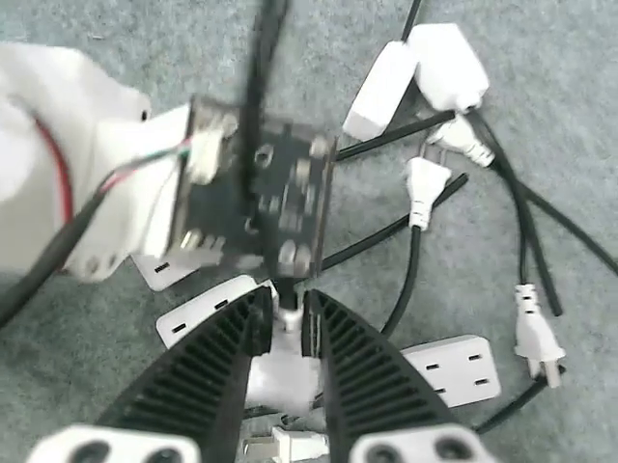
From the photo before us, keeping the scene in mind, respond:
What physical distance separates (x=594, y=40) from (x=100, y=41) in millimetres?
303

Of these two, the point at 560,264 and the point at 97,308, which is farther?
the point at 560,264

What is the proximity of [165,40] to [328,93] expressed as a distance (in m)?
0.094

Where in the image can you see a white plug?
(280, 370)

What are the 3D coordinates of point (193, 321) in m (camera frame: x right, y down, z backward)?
(-0.057, 0.041, -0.197)

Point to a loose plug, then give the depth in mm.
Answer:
[422,183], 235 mm

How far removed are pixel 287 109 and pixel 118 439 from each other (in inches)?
7.96

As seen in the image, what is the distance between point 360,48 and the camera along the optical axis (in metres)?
0.258

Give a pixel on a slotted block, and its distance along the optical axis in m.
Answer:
(453, 367), 0.214 m

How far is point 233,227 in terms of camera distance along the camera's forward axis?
127mm

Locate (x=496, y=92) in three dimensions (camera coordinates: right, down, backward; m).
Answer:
(0.109, -0.085, -0.267)

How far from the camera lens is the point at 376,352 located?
103mm

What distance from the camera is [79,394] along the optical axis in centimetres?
20.7

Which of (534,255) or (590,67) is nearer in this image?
(534,255)

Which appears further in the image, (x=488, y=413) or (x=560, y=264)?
(x=560, y=264)

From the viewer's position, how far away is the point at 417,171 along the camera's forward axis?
0.236m

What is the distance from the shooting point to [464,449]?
0.243 ft

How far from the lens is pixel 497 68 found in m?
0.269

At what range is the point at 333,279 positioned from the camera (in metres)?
0.233

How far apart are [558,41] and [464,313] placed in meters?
0.187

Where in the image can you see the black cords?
(414,246)
